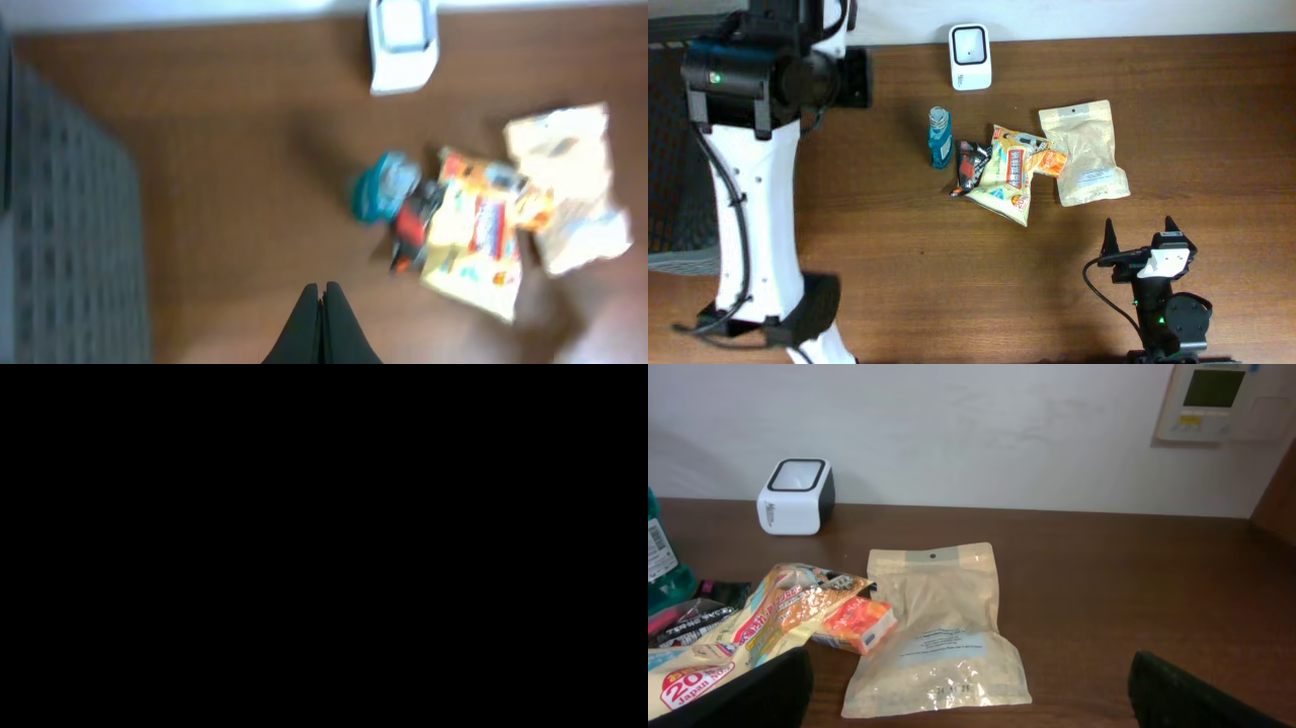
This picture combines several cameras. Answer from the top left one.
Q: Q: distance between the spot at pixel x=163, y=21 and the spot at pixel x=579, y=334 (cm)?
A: About 78.2 centimeters
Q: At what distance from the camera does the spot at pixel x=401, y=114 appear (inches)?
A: About 20.3 inches
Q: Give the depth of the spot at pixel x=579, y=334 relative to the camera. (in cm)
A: About 47.1 centimeters
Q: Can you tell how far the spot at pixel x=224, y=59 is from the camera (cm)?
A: About 51.4 centimeters
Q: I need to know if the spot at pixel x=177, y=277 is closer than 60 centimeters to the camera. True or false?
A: True
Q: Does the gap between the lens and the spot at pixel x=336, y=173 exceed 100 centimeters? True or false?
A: False
